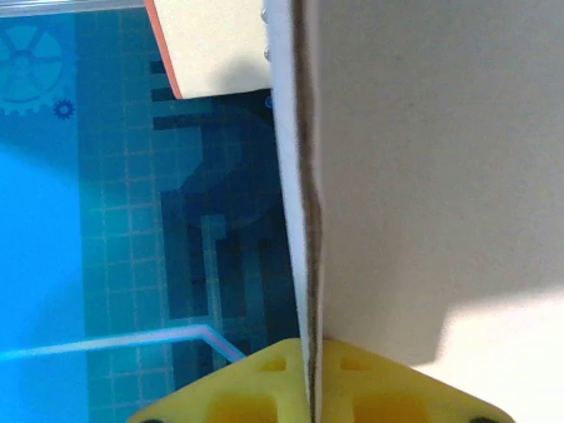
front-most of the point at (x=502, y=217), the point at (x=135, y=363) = the point at (x=502, y=217)
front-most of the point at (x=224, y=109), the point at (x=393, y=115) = the point at (x=393, y=115)
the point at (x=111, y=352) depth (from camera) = 26.1 inches
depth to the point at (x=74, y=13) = 28.4 inches
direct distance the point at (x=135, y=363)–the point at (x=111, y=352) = 1.4 inches
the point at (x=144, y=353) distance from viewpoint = 26.1 inches
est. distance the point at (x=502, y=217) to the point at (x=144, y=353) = 25.4 inches
